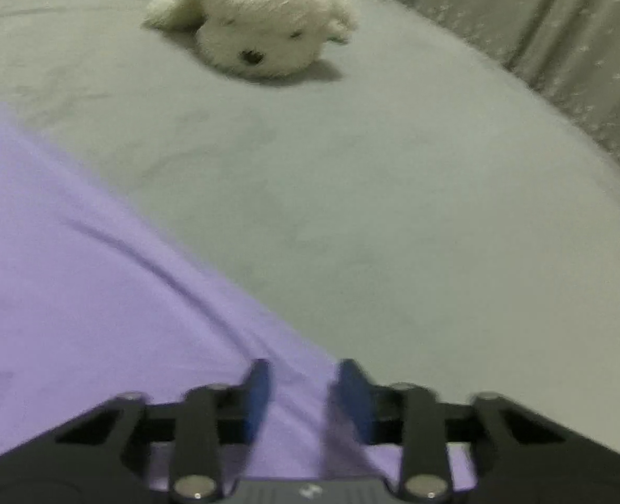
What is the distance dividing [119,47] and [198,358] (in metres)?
0.341

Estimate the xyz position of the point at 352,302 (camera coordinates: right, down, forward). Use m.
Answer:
(0.023, 0.026, 0.205)

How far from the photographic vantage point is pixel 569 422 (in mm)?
196

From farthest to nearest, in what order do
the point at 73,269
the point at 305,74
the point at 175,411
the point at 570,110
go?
1. the point at 570,110
2. the point at 305,74
3. the point at 73,269
4. the point at 175,411

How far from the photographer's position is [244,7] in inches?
12.00

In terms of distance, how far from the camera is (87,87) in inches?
10.38

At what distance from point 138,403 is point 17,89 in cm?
31.1

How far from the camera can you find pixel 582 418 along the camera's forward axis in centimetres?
20.1

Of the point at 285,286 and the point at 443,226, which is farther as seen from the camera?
the point at 443,226

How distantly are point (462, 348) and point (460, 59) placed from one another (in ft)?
2.679

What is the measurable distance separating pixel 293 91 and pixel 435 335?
0.263 metres

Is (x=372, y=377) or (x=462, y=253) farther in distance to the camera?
(x=462, y=253)

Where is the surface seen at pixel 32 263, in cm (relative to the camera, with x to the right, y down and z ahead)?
(-12.9, 0.3, 14.9)

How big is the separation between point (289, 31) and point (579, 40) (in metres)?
1.992

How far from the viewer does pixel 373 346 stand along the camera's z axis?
190 millimetres

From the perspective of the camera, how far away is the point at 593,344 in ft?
0.846

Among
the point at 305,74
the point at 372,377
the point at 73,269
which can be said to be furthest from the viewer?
the point at 305,74

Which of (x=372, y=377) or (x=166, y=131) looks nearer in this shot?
(x=372, y=377)

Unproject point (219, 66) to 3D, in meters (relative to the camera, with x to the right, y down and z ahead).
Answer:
(-0.088, -0.184, 0.347)

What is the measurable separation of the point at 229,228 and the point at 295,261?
0.041m

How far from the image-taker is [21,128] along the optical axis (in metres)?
0.199

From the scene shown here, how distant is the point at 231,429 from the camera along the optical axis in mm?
87

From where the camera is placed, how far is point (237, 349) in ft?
0.520
